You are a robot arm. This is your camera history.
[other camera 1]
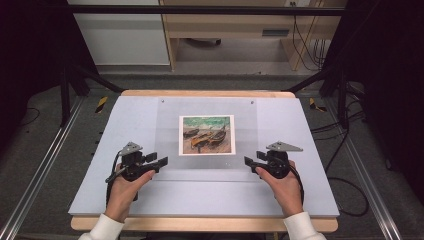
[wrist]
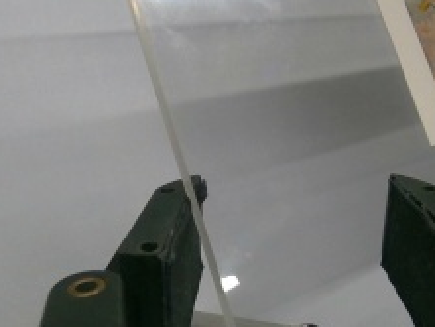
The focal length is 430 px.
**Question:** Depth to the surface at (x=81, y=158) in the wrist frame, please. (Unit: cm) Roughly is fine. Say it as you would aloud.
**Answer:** eighteen centimetres

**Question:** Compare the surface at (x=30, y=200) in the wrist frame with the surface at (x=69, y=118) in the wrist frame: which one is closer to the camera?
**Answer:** the surface at (x=30, y=200) in the wrist frame

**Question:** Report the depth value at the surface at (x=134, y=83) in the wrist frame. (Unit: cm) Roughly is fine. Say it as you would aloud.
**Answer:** twenty-two centimetres

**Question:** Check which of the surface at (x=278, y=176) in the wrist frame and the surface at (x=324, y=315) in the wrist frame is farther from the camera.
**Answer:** the surface at (x=278, y=176) in the wrist frame

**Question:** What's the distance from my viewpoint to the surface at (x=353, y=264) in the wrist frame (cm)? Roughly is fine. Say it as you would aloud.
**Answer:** eighteen centimetres

